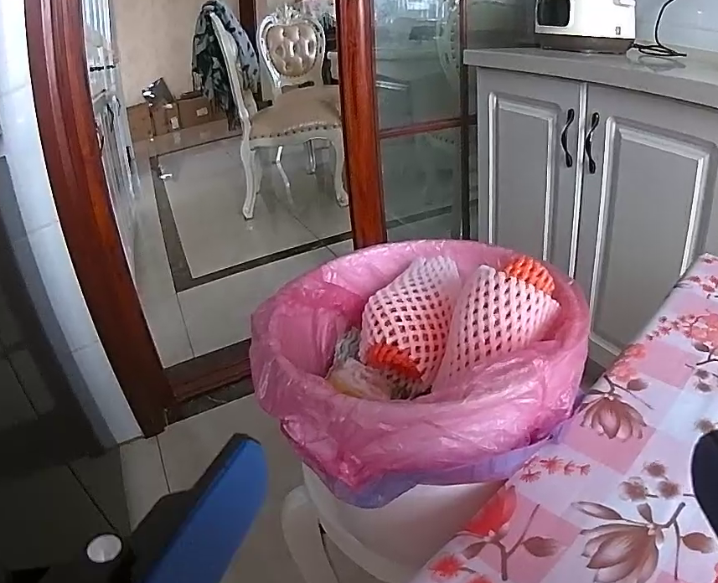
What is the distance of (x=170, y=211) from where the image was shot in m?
2.926

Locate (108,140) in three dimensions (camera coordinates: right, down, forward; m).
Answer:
(-1.111, -0.627, 1.979)

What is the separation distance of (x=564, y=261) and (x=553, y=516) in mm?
942

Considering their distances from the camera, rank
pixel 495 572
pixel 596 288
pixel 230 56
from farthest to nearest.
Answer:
pixel 230 56 > pixel 596 288 > pixel 495 572

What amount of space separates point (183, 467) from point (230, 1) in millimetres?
5219

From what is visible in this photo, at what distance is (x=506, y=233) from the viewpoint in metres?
1.316

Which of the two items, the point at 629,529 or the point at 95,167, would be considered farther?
the point at 95,167

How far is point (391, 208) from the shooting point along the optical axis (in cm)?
150.6

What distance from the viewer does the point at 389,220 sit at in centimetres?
151.5

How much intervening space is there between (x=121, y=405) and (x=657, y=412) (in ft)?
4.038

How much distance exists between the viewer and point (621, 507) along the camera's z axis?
0.278 m

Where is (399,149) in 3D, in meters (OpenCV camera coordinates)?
(0.105, -0.404, 1.435)

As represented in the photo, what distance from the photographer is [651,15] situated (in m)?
1.190

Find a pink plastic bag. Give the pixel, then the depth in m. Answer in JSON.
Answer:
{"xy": [420, 405], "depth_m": 0.289}

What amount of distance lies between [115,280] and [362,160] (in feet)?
2.300

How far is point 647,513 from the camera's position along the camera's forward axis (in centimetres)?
26.8

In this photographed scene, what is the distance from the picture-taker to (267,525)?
1.003 m

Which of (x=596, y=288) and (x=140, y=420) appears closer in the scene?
(x=596, y=288)
